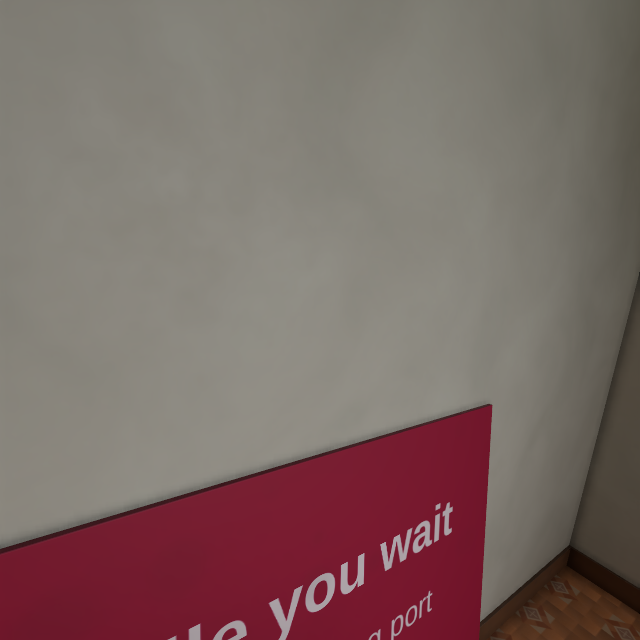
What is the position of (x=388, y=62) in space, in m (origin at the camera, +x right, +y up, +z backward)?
(0.103, 0.386, -0.584)

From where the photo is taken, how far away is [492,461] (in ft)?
3.514

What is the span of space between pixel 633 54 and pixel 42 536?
160.5 cm

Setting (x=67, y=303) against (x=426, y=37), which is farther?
(x=426, y=37)

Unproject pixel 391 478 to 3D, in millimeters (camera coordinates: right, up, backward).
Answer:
(143, -316, -776)

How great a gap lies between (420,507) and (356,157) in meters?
0.715

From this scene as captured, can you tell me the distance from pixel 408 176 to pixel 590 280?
870 millimetres

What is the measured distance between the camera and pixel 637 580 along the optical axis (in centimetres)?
147.2

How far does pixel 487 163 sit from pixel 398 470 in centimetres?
64.0

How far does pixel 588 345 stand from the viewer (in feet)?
4.250

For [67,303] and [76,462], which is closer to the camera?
[67,303]

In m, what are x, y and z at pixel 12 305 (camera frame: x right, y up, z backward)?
(-0.305, 0.014, -0.386)

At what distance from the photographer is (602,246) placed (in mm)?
1186

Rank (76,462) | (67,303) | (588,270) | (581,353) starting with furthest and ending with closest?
(581,353), (588,270), (76,462), (67,303)

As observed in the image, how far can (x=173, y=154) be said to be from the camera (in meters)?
0.441

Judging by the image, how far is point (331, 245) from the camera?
59.6cm

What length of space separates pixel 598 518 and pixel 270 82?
1.944m

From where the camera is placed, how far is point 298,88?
1.674ft

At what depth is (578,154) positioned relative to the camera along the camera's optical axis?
0.978m

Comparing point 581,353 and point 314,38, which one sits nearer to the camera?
point 314,38

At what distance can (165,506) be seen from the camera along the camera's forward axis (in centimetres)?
51.6

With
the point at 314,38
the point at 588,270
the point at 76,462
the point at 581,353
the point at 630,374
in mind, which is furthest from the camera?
the point at 630,374

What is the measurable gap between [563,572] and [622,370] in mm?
883
